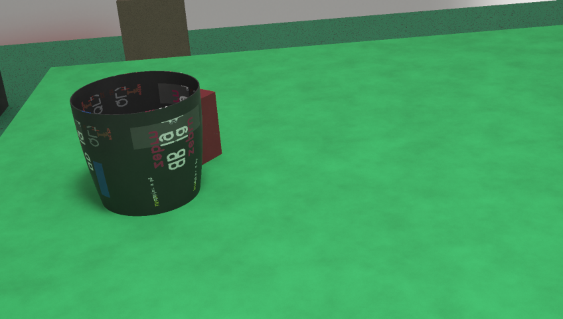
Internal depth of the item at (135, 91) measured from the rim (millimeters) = 138
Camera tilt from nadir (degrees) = 65
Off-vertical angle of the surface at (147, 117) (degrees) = 1
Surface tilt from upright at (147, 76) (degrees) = 1
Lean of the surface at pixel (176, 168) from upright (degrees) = 7
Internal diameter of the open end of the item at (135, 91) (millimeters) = 162
